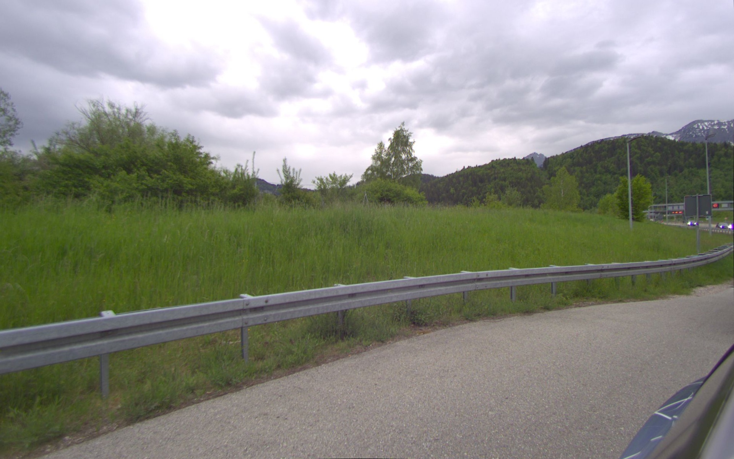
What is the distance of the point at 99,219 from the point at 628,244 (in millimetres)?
17954

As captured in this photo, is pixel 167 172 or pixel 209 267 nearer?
pixel 209 267

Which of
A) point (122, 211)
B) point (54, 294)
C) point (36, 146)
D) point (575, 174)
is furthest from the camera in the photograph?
point (575, 174)

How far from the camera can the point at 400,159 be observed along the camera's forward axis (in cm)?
4347

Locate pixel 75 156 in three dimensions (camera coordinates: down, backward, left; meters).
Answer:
(-1.91, -11.00, 8.31)

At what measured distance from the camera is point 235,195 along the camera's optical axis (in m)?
14.7

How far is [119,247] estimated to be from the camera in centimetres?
653

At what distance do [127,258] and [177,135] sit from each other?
7044 mm

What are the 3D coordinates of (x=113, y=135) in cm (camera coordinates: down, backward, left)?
(-296, -1296, 849)

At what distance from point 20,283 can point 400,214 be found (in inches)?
451

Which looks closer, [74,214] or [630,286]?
[74,214]

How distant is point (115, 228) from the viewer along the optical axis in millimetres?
7355

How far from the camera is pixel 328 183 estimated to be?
730 inches

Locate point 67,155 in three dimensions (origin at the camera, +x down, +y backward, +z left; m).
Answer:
(-1.92, -10.91, 8.46)

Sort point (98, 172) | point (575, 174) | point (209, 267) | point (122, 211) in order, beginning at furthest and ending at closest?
point (575, 174) → point (98, 172) → point (122, 211) → point (209, 267)

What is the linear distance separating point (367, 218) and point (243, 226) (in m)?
3.72

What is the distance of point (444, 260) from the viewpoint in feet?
29.3

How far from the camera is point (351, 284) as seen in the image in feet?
25.1

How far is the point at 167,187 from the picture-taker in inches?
480

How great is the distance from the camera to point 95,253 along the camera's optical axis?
6251 millimetres

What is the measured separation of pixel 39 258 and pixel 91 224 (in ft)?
3.78

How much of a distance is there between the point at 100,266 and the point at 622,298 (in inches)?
395

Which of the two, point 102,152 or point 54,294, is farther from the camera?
point 102,152
